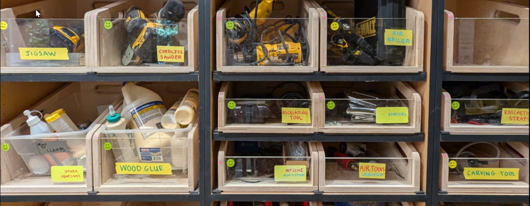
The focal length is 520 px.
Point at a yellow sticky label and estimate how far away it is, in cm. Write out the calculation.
Location: (144, 168)
Edge pixels: (116, 168), (171, 169)
Size in pixels = √((171 - 116)² + (169 - 168)²) = 55 px
Real size ≈ 16.8 cm
Distance = focal length · real size / size in pixels = 520 · 16.8 / 55 = 158.8 cm
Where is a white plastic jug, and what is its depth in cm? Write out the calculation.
Location: (146, 118)
Edge pixels: (133, 82), (158, 161)
Size in pixels = √((158 - 133)² + (161 - 82)²) = 83 px
Real size ≈ 26.5 cm
Distance = focal length · real size / size in pixels = 520 · 26.5 / 83 = 166.0 cm
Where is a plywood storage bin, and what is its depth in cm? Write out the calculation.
Location: (148, 153)
Edge pixels: (94, 187), (198, 121)
Size in pixels = √((198 - 94)² + (187 - 121)²) = 123 px
Real size ≈ 37.9 cm
Distance = focal length · real size / size in pixels = 520 · 37.9 / 123 = 160.2 cm
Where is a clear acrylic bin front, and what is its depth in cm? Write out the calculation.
Location: (148, 154)
Edge pixels: (100, 150), (188, 155)
Size in pixels = √((188 - 100)² + (155 - 150)²) = 88 px
Real size ≈ 27.2 cm
Distance = focal length · real size / size in pixels = 520 · 27.2 / 88 = 160.7 cm
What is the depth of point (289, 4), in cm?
189.5
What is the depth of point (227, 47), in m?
1.56
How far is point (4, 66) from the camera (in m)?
1.55
